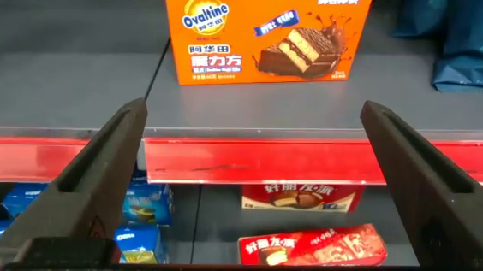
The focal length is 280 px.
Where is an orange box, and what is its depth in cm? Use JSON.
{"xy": [266, 23], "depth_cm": 30.2}
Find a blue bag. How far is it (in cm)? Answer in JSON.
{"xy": [474, 64], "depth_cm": 30.2}
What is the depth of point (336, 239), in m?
0.516
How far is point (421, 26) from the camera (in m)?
0.384
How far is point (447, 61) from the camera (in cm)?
31.7
